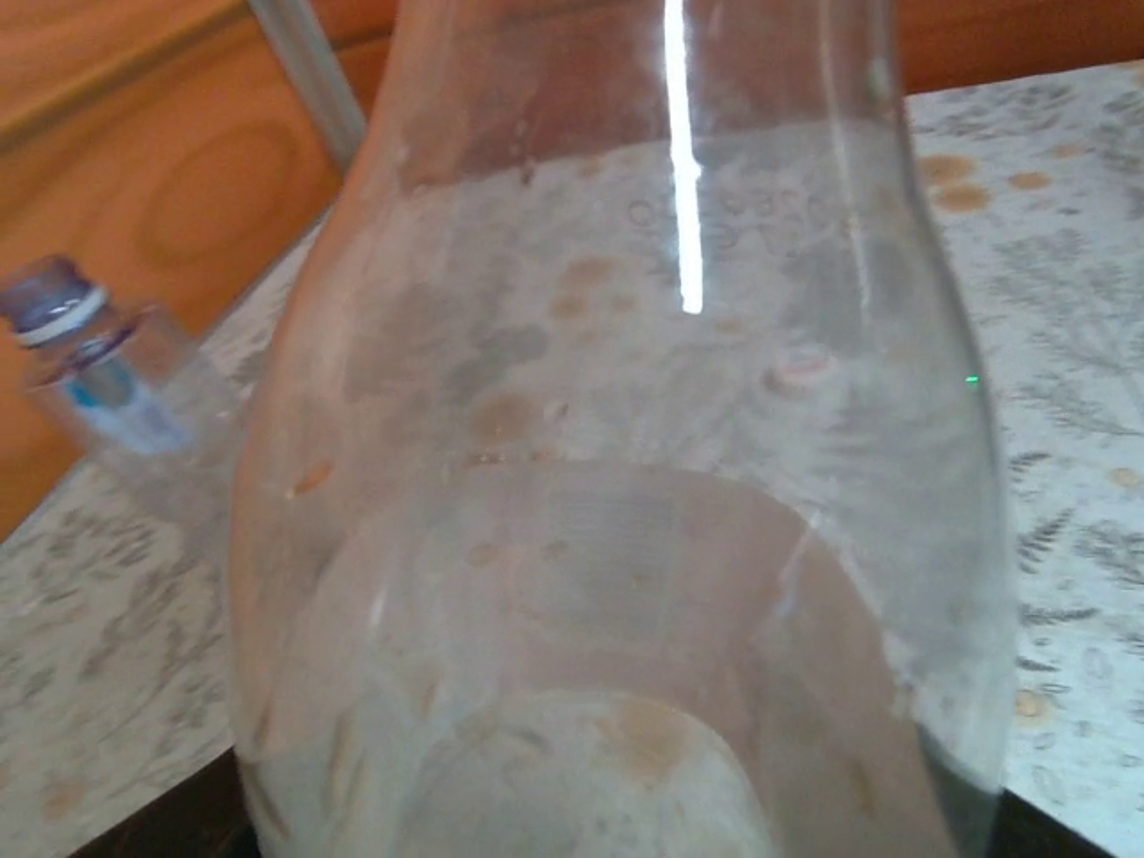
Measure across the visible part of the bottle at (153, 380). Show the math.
True span ~ 5.6 cm
Edges: (86, 449), (192, 341)
Span in pixels = sqrt((192 - 86)**2 + (449 - 341)**2) = 151 px
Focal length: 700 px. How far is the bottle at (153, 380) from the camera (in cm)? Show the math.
Depth = focal length * true span / span in pixels = 700 * 5.6 / 151 = 26.0 cm
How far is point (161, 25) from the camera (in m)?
0.589
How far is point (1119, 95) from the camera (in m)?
0.451
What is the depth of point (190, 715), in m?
0.312
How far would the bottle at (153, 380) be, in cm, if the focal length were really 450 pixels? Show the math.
Depth = focal length * true span / span in pixels = 450 * 5.6 / 151 = 16.7 cm
